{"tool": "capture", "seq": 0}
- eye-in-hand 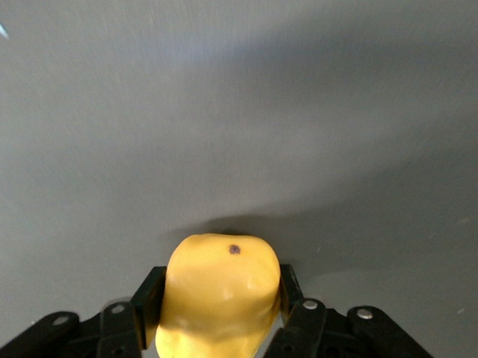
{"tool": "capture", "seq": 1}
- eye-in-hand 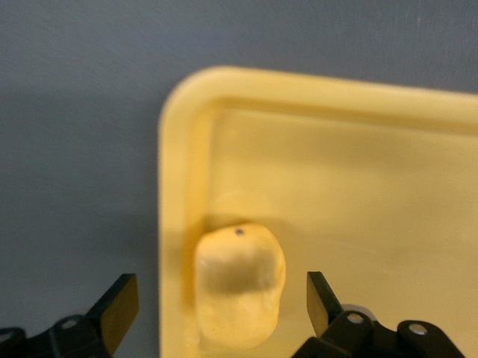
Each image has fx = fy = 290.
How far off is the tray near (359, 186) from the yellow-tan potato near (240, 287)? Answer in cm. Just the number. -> 10.4
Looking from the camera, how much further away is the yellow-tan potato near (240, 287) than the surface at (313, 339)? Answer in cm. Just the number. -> 9.5
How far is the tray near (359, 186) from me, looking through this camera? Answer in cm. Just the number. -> 19.6
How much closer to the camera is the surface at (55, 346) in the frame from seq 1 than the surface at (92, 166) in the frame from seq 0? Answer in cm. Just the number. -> 6.4
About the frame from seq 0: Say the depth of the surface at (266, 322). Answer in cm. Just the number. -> 13.4
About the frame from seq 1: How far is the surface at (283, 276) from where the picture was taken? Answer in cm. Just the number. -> 18.9
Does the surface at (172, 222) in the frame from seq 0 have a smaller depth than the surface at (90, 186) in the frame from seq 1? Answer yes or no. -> yes
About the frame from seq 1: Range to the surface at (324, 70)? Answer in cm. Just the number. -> 17.3
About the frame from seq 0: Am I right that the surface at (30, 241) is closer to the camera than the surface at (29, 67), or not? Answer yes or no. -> no
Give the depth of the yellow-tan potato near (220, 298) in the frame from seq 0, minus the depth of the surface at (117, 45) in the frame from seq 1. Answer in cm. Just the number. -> -4.6
